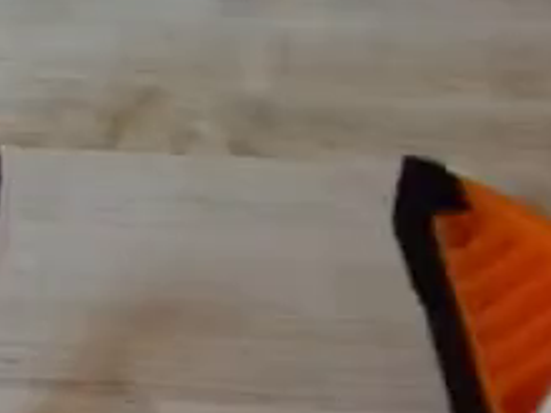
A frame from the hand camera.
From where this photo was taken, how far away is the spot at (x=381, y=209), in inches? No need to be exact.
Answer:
20 in
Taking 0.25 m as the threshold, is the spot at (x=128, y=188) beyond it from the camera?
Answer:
yes
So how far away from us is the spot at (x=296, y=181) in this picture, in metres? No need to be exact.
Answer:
0.50 m
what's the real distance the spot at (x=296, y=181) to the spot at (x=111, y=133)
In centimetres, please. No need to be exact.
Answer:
11 cm
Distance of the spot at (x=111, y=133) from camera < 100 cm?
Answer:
yes
